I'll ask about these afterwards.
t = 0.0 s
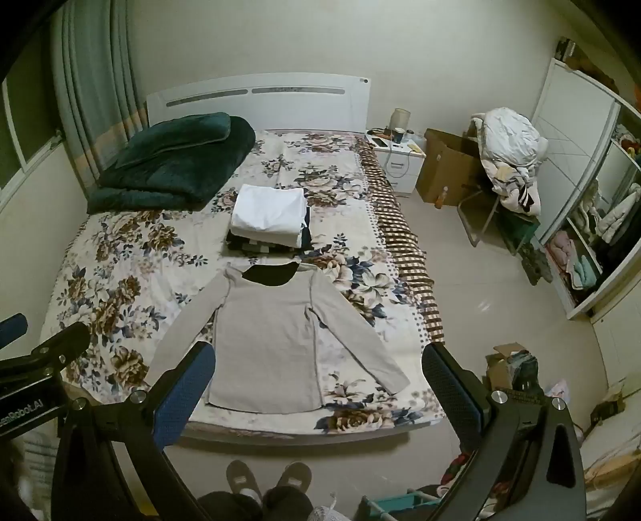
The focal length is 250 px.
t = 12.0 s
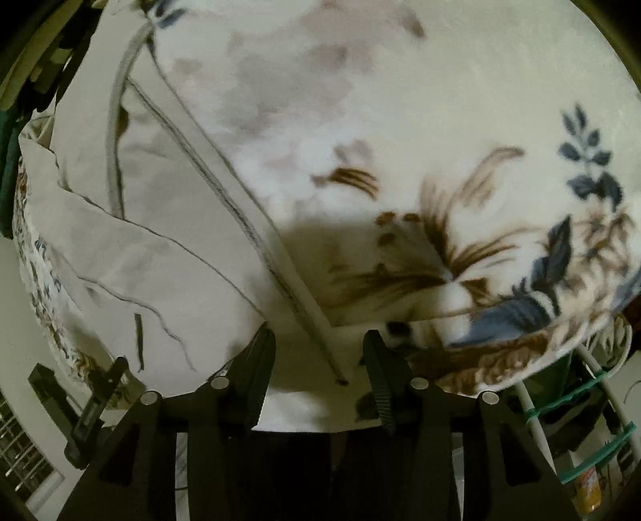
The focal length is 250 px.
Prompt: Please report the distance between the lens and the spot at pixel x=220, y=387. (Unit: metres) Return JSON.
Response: {"value_m": 0.074}

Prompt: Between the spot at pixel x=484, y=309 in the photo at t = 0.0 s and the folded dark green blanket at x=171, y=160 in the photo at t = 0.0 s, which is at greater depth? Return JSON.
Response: {"value": "spot at pixel x=484, y=309 in the photo at t = 0.0 s"}

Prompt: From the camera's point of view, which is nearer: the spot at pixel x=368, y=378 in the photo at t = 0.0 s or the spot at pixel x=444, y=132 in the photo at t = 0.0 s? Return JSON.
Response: {"value": "spot at pixel x=368, y=378 in the photo at t = 0.0 s"}

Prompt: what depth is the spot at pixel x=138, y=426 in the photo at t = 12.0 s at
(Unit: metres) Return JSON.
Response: {"value_m": 0.048}

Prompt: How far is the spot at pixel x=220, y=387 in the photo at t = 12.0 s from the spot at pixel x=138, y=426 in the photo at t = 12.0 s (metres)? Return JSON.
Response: {"value_m": 0.033}

